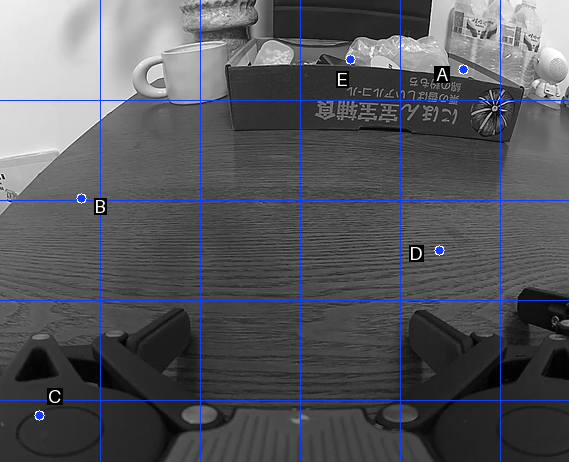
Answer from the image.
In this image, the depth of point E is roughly 406 mm.
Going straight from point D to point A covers 391 mm.
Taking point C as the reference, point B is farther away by 208 mm.
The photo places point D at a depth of 196 mm.
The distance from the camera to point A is 430 mm.
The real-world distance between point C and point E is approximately 463 mm.
